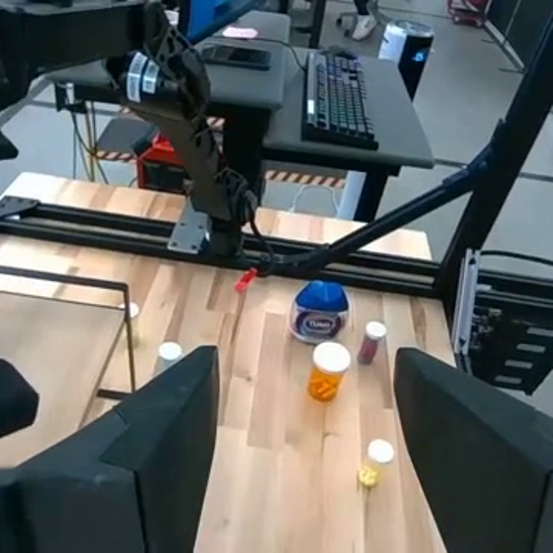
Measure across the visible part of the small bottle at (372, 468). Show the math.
Real size ≈ 5.5 cm
Endpoints: (364, 486), (386, 442)
Size in pixels = √((386 − 364)² + (486 − 442)²) = 49 px
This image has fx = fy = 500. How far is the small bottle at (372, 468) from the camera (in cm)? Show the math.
Distance from the camera = focal length × real size ÷ size in pixels = 500 × 5.5 ÷ 49 = 56.1 cm
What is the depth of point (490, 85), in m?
3.748
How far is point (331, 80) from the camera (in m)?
1.159
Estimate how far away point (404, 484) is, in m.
0.554
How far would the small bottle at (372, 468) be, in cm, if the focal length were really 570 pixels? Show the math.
Distance from the camera = focal length × real size ÷ size in pixels = 570 × 5.5 ÷ 49 = 64.0 cm
